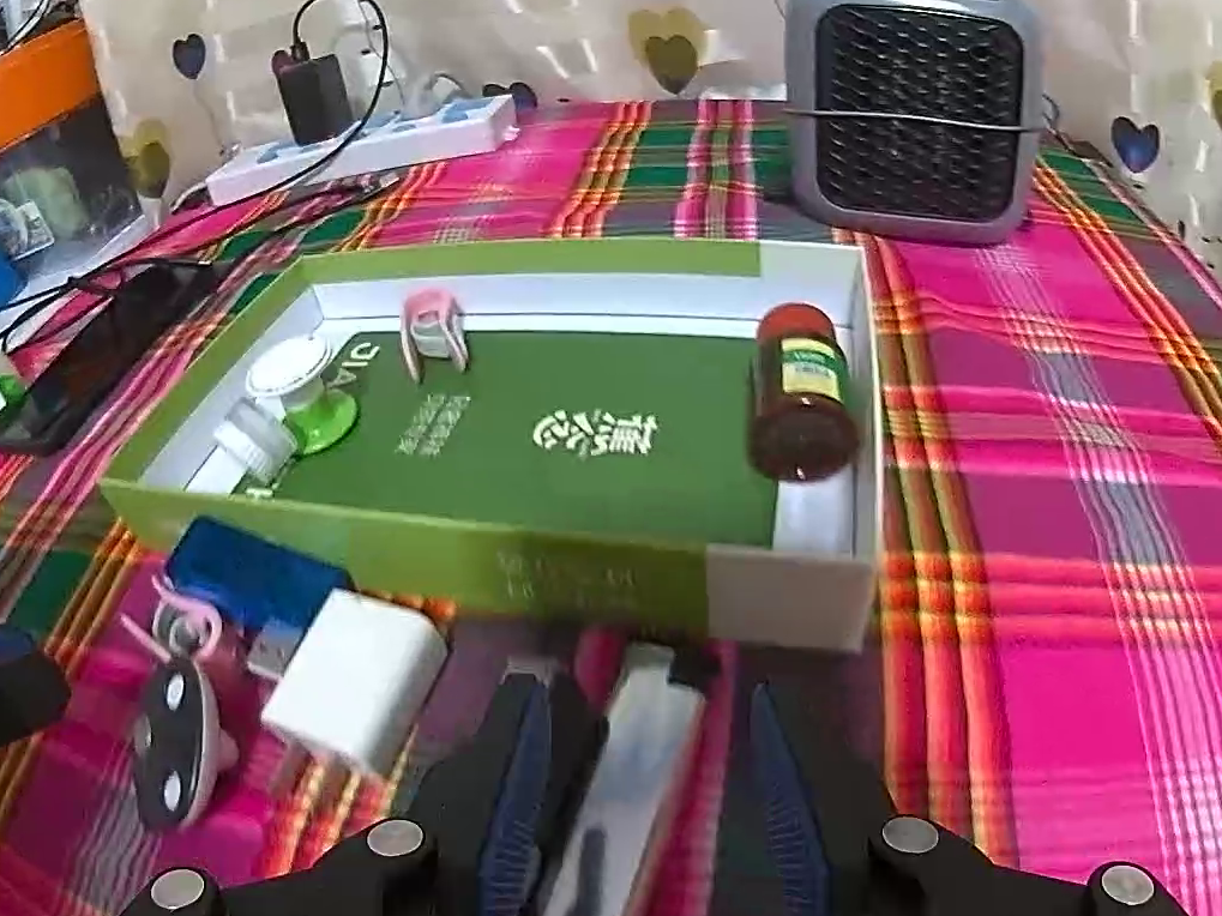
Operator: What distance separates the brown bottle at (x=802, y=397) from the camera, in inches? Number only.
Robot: 7.6
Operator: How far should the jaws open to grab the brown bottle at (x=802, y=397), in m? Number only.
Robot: 0.026
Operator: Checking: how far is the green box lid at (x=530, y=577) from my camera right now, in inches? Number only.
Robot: 6.9
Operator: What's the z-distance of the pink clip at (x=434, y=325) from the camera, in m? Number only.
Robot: 0.269
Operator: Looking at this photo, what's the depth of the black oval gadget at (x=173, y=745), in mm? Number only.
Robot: 149
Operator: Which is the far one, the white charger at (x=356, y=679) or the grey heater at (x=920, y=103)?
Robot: grey heater
